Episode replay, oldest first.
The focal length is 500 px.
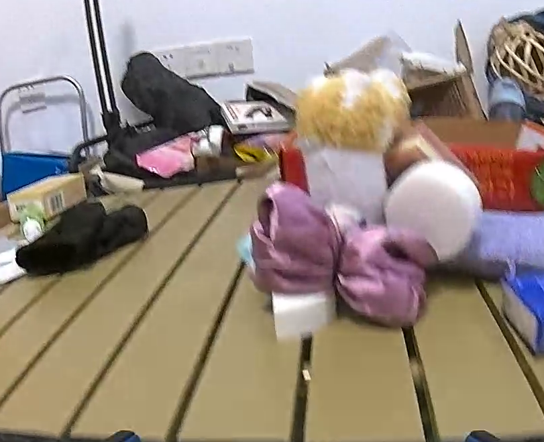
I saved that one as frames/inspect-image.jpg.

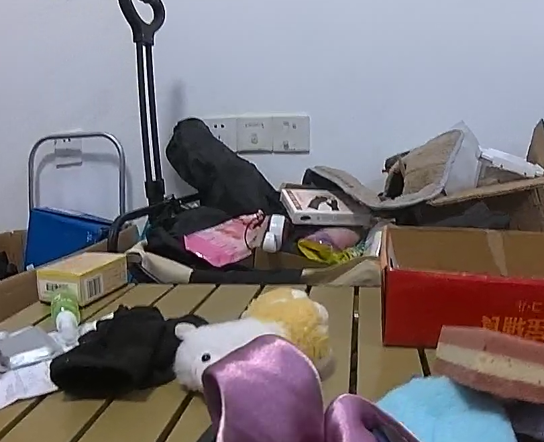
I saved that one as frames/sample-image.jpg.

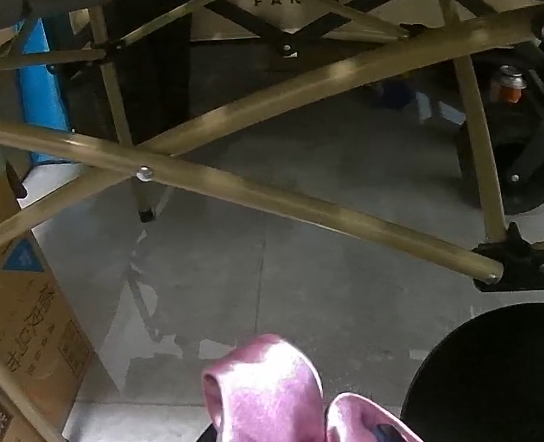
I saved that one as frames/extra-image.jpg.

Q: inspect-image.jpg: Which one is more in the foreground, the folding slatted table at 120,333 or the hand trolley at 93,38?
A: The folding slatted table
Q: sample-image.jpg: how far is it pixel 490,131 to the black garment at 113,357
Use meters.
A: 1.047 metres
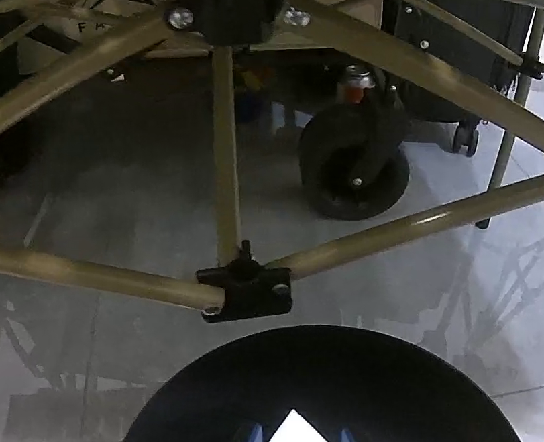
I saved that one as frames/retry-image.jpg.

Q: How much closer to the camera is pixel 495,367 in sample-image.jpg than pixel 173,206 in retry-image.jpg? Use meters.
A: 0.608 metres
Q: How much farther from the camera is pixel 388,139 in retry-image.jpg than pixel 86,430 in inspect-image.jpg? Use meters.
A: 0.479 metres
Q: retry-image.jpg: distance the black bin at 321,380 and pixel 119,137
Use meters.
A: 0.882 metres
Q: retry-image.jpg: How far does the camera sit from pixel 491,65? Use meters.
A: 0.858 metres
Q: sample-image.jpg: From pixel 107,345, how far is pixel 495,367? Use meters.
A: 0.283 metres
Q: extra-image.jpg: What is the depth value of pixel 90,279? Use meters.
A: 0.739 metres
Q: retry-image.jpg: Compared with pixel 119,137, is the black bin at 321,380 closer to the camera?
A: Yes
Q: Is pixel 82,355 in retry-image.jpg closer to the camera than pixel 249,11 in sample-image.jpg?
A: Yes
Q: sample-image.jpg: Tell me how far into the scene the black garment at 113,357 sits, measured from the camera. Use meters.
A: 0.346 metres
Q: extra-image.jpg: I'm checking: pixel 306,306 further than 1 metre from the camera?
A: No
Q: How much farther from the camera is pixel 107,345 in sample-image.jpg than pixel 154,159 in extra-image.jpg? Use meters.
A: 0.132 metres
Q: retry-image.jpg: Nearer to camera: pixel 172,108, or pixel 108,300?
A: Pixel 108,300
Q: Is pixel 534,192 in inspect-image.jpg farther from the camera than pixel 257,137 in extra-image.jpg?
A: No
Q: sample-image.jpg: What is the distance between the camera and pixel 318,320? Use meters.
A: 0.370 metres
